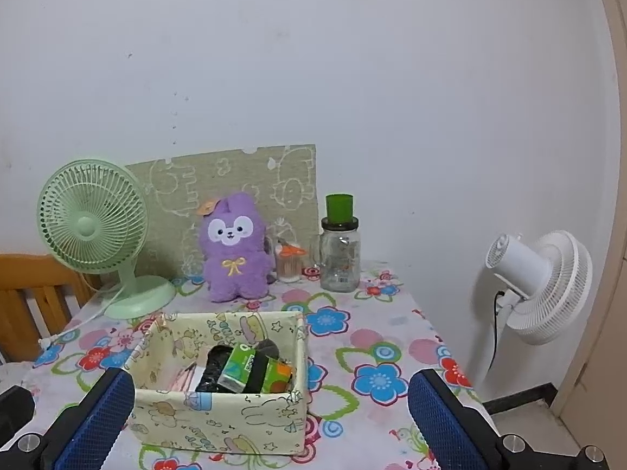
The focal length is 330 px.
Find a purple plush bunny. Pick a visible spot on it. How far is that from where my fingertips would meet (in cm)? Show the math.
Where the fingertips would meet: pixel (272, 368), depth: about 12.9 cm
Purple plush bunny: pixel (238, 265), depth: about 64.7 cm
Forward = object depth - fingertip depth = 64.7 - 12.9 = 51.8 cm
Right of the fingertips: about -6.3 cm
Down from the fingertips: about -5.7 cm
Total distance = sqrt(forward^2 + right^2 + down^2) = sqrt(51.8^2 + (-6.3)^2 + (-5.7)^2) = 52.5 cm
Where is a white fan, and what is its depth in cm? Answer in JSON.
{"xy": [548, 275], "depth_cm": 57.1}
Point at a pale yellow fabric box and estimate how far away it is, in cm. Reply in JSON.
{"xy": [268, 425], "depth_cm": 30.1}
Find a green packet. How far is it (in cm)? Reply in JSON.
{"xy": [238, 375], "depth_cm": 35.0}
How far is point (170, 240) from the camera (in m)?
0.767
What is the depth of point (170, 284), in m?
0.727
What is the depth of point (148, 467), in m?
0.319
